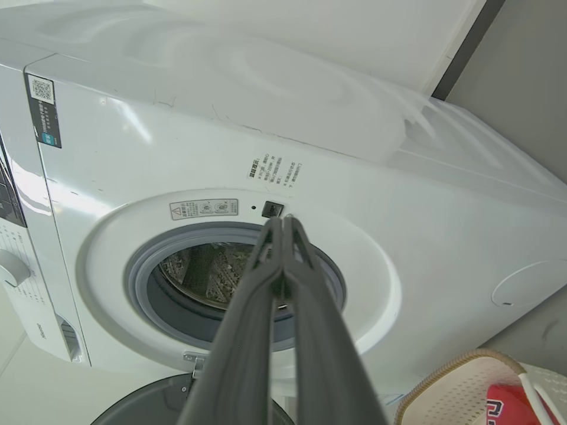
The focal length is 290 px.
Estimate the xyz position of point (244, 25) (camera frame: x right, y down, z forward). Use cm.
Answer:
(-9.8, -46.5, 71.0)

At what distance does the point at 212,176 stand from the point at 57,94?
0.147 meters

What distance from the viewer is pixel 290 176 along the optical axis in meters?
0.291

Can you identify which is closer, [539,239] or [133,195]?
[133,195]

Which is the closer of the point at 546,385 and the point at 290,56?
the point at 546,385

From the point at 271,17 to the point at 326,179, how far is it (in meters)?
0.614

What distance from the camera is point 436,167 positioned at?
33.3 cm

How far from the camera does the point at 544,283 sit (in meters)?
0.418

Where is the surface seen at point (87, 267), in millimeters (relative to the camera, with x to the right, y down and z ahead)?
(-274, 76, 399)

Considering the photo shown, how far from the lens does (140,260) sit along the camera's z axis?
1.293ft

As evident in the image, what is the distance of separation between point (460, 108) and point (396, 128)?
48.9 centimetres

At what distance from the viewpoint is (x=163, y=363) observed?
1.865 feet

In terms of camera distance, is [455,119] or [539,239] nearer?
[539,239]

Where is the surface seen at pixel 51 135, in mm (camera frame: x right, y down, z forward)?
(-217, -72, 263)

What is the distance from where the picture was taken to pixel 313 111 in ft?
1.164

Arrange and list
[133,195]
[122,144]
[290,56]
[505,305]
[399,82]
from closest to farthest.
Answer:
[122,144] → [133,195] → [505,305] → [290,56] → [399,82]

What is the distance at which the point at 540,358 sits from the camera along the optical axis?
0.454m

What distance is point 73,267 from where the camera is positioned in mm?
383

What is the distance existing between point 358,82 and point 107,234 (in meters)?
0.553

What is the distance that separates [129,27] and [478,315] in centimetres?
69.9

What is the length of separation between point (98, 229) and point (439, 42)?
0.875 m

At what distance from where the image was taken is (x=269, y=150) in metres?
0.274

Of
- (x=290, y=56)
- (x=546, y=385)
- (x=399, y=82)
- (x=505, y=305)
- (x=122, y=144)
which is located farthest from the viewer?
(x=399, y=82)
